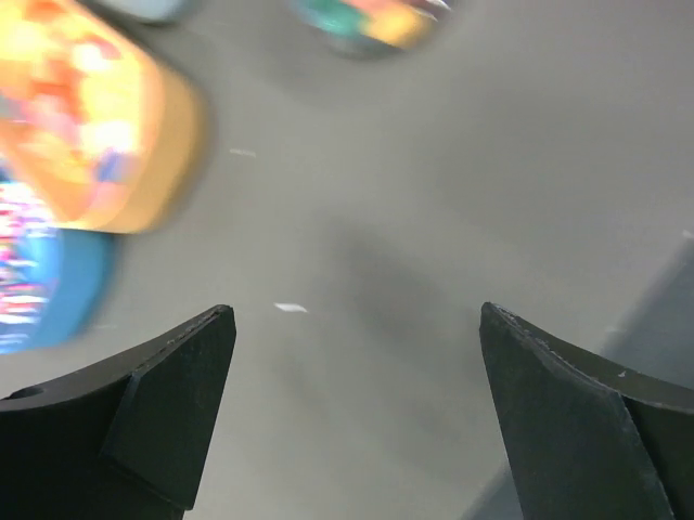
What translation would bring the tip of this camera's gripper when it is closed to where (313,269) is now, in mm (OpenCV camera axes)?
(-20, -15, 60)

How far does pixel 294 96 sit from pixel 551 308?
15.9 cm

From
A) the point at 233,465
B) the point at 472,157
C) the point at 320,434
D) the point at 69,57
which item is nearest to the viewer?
the point at 472,157

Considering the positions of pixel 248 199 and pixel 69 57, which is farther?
pixel 69 57

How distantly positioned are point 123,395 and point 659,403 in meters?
0.093

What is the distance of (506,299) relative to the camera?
0.170 meters

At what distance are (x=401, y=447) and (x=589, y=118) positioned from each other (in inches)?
6.12

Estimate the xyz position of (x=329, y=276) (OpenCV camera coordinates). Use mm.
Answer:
(-11, 8, 205)

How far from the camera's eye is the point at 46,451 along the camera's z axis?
6.1 centimetres

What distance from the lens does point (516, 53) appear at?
17.3 cm

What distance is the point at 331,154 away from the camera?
0.681 feet

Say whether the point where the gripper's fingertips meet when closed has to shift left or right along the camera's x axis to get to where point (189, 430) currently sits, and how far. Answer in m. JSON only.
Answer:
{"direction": "left", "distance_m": 0.044}

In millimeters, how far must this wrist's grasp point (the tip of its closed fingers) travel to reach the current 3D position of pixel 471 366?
60

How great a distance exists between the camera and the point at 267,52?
0.227 metres

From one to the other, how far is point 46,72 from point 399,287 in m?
0.275

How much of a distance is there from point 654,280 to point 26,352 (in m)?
0.388

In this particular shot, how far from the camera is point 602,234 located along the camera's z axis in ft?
0.514

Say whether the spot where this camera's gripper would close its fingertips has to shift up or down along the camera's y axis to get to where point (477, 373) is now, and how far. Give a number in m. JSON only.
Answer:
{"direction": "down", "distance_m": 0.027}

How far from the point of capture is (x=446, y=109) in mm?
184

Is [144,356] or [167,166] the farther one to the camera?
[167,166]

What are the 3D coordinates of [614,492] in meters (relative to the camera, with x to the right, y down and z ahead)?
(0.045, 0.039, 0.071)

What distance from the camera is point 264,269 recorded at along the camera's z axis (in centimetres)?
22.2

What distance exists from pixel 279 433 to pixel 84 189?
0.186 meters

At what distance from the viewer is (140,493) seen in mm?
87

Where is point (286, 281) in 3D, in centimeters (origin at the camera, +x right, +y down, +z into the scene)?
(-3.3, 1.0, 21.6)

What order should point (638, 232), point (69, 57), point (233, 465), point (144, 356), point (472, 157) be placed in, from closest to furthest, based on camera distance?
1. point (144, 356)
2. point (638, 232)
3. point (472, 157)
4. point (233, 465)
5. point (69, 57)

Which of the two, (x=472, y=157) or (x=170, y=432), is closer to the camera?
(x=170, y=432)
